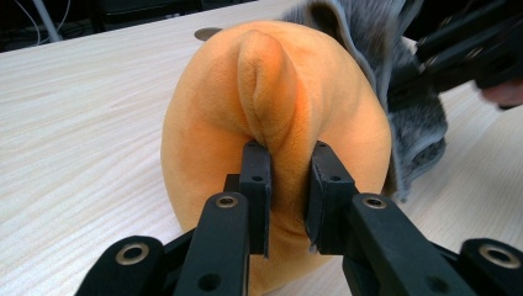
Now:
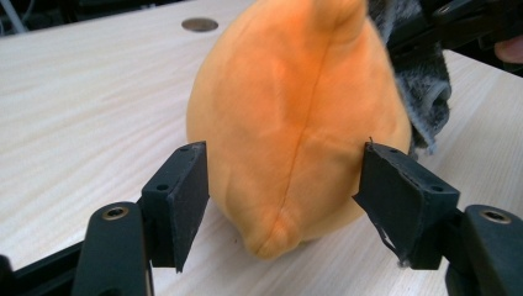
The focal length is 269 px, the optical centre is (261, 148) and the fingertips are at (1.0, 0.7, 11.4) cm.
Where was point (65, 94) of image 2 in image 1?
[79, 100]
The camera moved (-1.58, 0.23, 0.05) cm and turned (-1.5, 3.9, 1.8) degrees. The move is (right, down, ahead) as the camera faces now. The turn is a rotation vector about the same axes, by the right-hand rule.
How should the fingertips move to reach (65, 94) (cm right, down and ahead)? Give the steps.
Match in image 1: (79, 100)
Lens distortion: small
Without the rotation = (79, 100) rotated by (1.5, -3.9, -1.8) degrees = (48, 96)
Parallax in x = 48 - 65 = -17 px
Pixels from centre = 48 - 261 = -213 px
Depth = (focal length * move right - pixels from centre * move ahead) / parallax = (269 * (-1.58) - (-213) * 0.05) / (-17) = (-425.02 - (-10.65)) / (-17) = -414.37 / (-17) = 24.4 cm
Right of the camera ≈ -18.0 cm
Down from the camera ≈ -5.0 cm
Offset = (right, down, depth) - fingertips = (-18.0, -5.0, 24.4) - (1.0, 0.7, 11.4) = (-19.0, -5.7, 13.0) cm
Between the fingers? no
